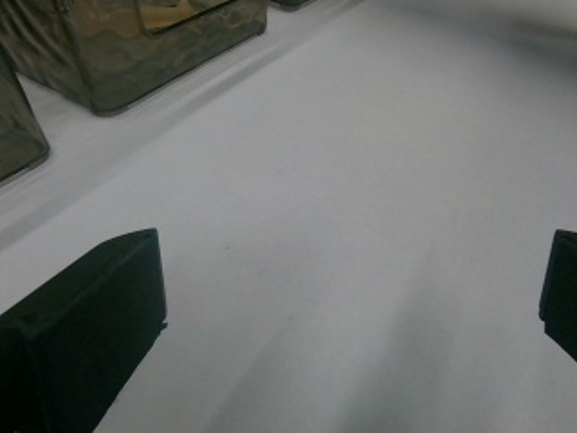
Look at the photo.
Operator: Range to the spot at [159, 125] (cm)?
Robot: 21.2 cm
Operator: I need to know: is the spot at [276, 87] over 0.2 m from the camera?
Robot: Yep
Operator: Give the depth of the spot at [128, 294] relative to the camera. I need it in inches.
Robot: 2.9 in
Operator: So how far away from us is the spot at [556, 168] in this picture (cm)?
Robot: 21.2 cm
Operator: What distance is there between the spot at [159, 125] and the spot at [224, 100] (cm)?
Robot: 4.2 cm
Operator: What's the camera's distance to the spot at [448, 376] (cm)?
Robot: 13.2 cm
